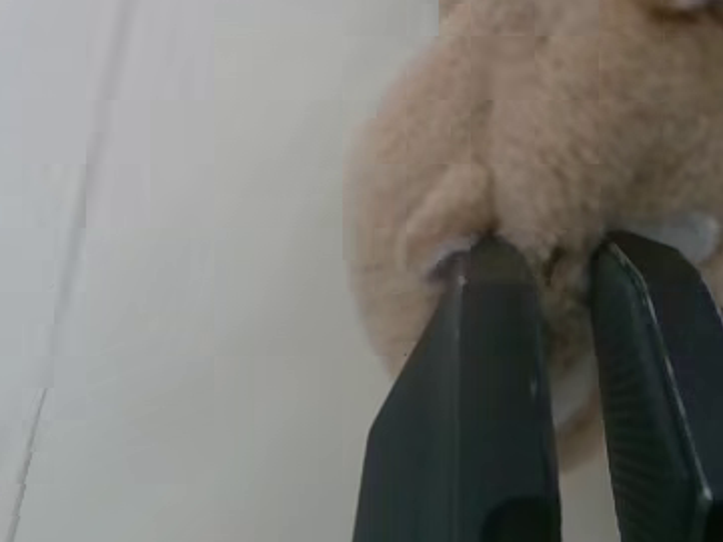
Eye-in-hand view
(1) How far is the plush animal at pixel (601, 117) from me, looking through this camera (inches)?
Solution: 3 in.
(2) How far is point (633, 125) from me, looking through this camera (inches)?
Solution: 3 in.
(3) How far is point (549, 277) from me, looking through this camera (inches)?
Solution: 4 in.
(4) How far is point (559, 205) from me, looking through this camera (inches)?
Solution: 3 in.
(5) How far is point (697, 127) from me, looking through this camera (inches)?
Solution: 4 in.
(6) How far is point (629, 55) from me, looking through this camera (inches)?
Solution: 3 in.
